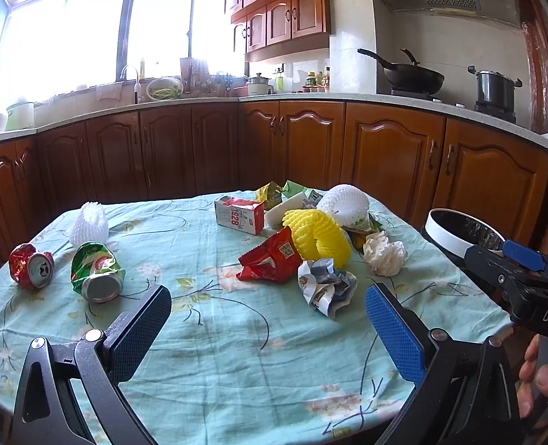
Q1. Which one is closer up, pixel <263, 39> or pixel <202, 269>?
A1. Pixel <202, 269>, it seems.

Q2. I'm trying to figure out if pixel <225, 23> or pixel <91, 138> is closer to the camera. Which?
A2. Should be pixel <91, 138>.

Q3. How far away does pixel <272, 70> sit from the point where this was shot?
A3. Close to 191.5 centimeters.

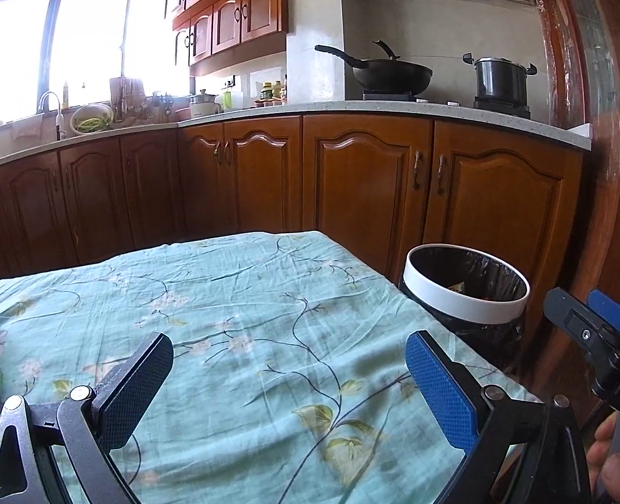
Q4. Which one is closer up, pixel <200, 373> or pixel <268, 98>?
A4. Pixel <200, 373>, it seems.

Q5. I'm trying to figure out if pixel <292, 131> or pixel <45, 294> is closer to the camera. Which?
A5. Should be pixel <45, 294>.

Q6. How far away does pixel <321, 180> sit from the point where this was shot?
A6. Close to 97.5 centimeters.

